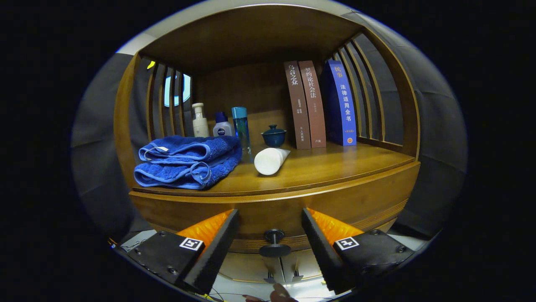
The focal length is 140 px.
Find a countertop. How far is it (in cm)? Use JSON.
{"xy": [335, 165], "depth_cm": 19.1}
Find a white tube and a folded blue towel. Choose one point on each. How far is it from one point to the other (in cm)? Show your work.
White tube: at (270, 160), depth ~ 18.8 cm
Folded blue towel: at (188, 161), depth ~ 18.1 cm
Gap across the image ~ 12.4 cm
Depth gap = 18.8 - 18.1 = 0.7 cm
Straight-line distance = sqrt(gap across the image**2 + depth gap**2) = sqrt(12.4**2 + 0.7**2) = 12.4 cm
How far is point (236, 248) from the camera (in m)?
0.148
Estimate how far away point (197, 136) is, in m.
0.368
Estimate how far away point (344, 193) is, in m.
0.132
